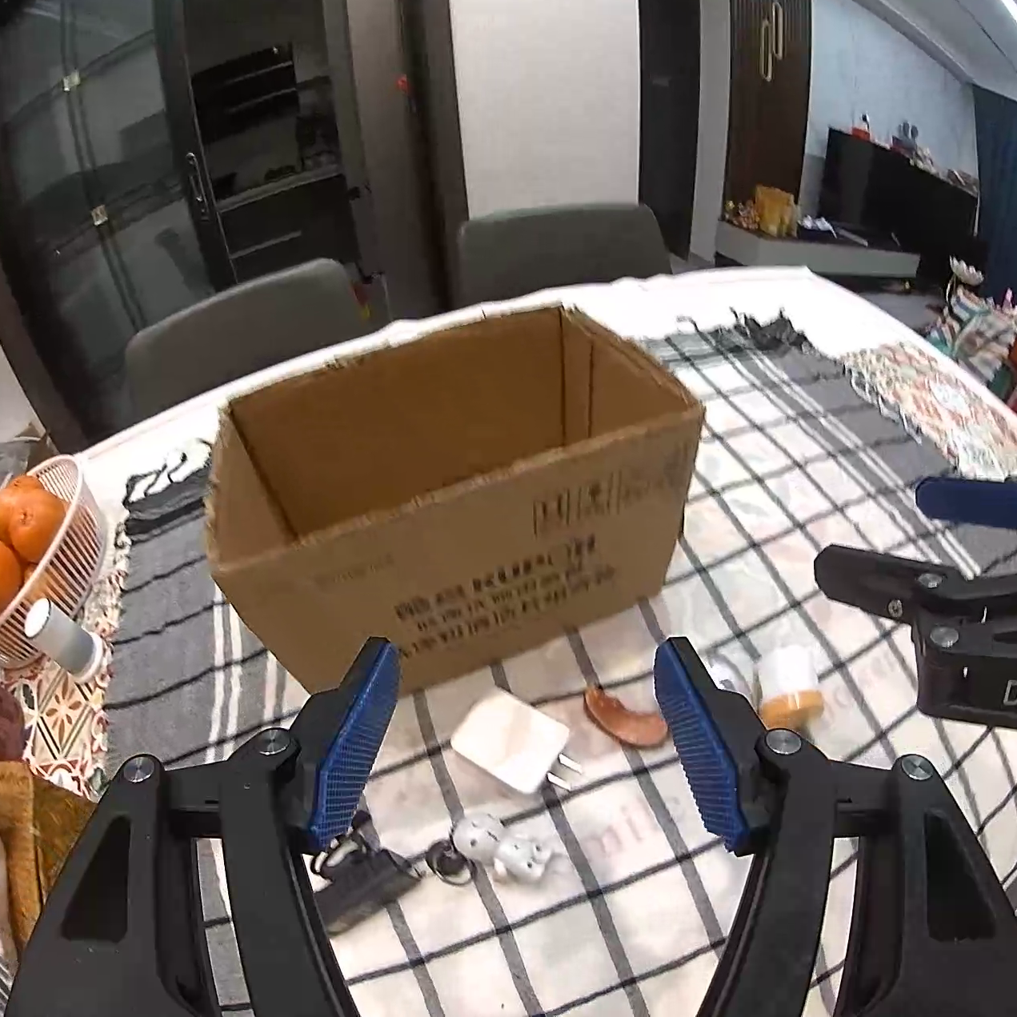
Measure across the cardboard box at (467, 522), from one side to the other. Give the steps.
Real size ≈ 20.0 cm
Edges: (404, 344), (514, 652)
Apparent size = √((514 - 404)² + (652 - 344)²) = 327 px
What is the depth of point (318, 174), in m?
2.320
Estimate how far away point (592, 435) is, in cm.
34.3
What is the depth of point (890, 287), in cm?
258.9
